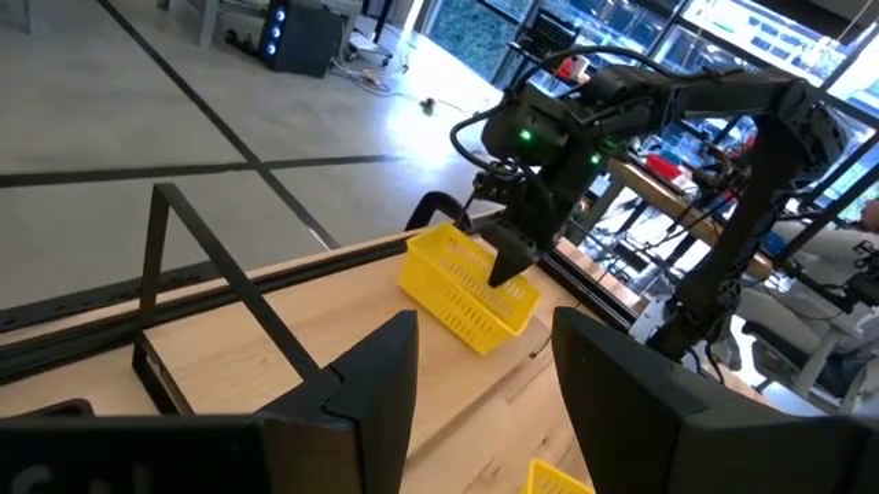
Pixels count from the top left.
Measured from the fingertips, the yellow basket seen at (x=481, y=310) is 14 inches away.
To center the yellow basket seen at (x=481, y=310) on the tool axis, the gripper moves 1 inch to the right and 6 inches down.
